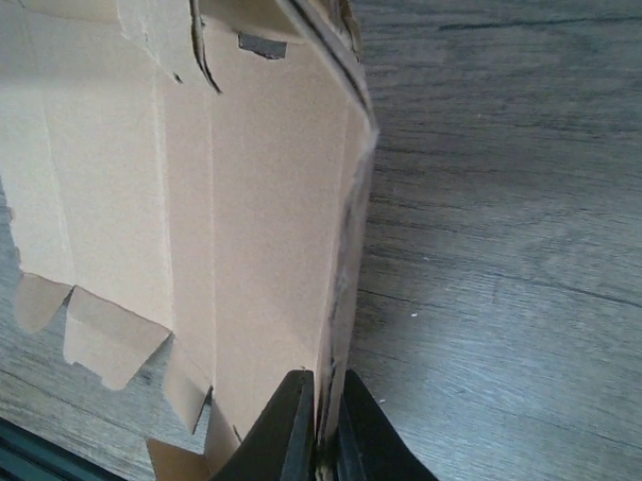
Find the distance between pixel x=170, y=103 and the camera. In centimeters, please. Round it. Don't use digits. nineteen centimetres
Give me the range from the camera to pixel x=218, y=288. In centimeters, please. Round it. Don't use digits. twenty centimetres
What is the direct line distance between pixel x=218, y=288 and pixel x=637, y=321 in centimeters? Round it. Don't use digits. eighteen centimetres
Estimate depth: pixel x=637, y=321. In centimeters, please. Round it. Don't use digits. sixteen centimetres
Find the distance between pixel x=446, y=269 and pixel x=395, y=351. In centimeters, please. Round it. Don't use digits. five centimetres
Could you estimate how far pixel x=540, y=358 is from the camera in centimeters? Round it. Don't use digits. eighteen centimetres
